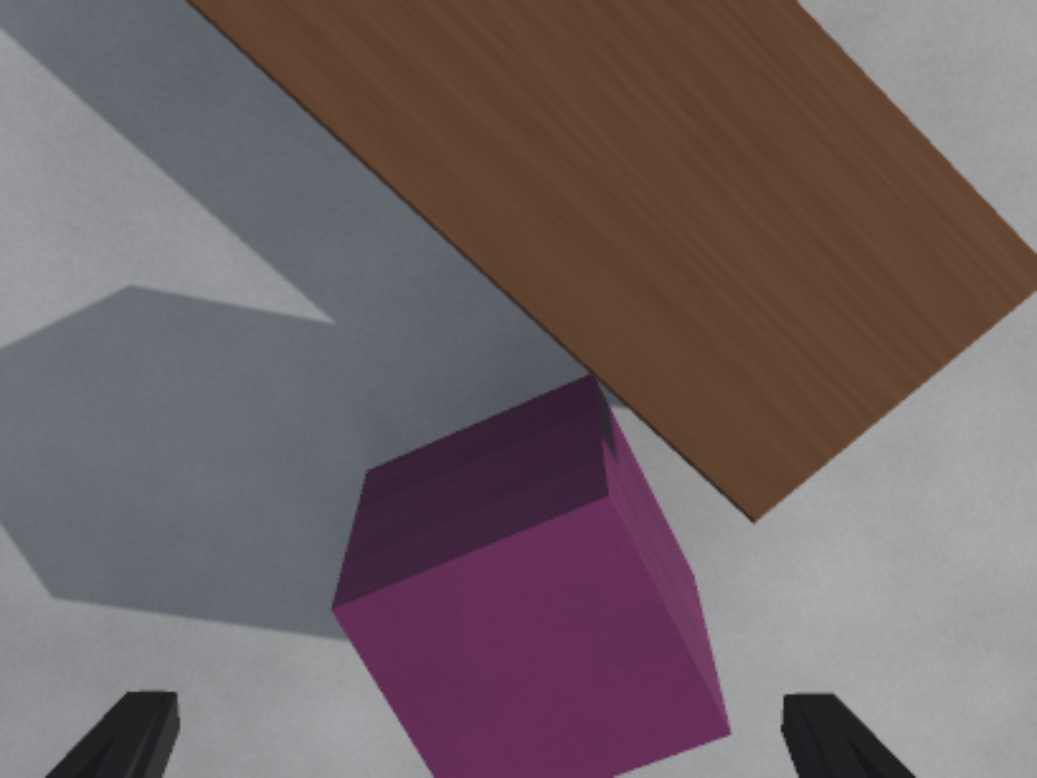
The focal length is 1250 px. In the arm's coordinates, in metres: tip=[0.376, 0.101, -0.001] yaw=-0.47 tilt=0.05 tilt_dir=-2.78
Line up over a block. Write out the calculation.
Block: at (531, 601)
Spot straight below the gripper: (486, 581)
Error right in the picture ≈ 0.007 m
Error up in the picture ≈ -0.003 m
Picture right, in the arm's axes = (cos(yaw), sin(yaw)) = (cos(-0.47), sin(-0.47)) = (0.892, -0.453)
Picture up, in the arm's axes = (-sin(yaw), cos(yaw)) = (0.453, 0.892)
Move = error right * picture right + error up * picture up = 0.007 * (0.892, -0.453) + (-0.003) * (0.453, 0.892) = (0.005, -0.006) m
Target = tip + move = (0.376, 0.101) + (0.005, -0.006) = (0.381, 0.095) m
Length of the move = sqrt(0.005^2 + (-0.006)^2) = 0.008 m
Lined up before the move (within 0.02 m)? 0.008 < 0.02, so yes
